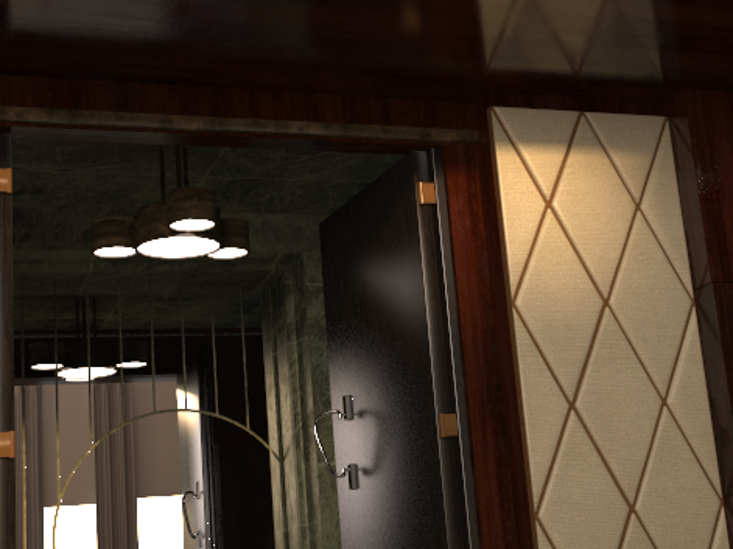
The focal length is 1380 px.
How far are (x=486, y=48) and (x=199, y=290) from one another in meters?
2.20

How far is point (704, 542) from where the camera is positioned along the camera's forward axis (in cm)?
383

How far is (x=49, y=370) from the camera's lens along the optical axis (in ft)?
17.4

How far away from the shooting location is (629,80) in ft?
13.2

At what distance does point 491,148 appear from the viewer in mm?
3979

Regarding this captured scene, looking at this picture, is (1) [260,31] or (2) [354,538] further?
(2) [354,538]

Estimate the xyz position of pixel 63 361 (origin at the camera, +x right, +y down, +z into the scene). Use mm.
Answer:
(-1134, 326, 5328)

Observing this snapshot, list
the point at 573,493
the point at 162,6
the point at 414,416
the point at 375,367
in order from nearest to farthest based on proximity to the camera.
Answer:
1. the point at 162,6
2. the point at 573,493
3. the point at 414,416
4. the point at 375,367

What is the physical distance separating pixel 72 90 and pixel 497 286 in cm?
128

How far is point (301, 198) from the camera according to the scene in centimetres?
523

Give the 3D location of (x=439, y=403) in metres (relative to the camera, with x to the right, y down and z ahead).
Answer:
(0.21, 0.36, 3.88)

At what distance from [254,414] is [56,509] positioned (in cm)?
82

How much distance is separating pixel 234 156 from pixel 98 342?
3.61 feet

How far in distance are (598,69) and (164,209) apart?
1.43 metres

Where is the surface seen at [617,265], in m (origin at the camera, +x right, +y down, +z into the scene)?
(0.73, -0.03, 3.97)

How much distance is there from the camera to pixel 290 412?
5.39m

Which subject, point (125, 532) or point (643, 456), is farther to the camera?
point (125, 532)

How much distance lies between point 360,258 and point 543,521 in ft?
3.64

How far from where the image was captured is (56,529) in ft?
17.0

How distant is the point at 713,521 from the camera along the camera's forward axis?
12.6ft

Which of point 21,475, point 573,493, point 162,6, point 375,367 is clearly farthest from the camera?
point 21,475

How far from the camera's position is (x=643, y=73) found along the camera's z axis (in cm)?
397
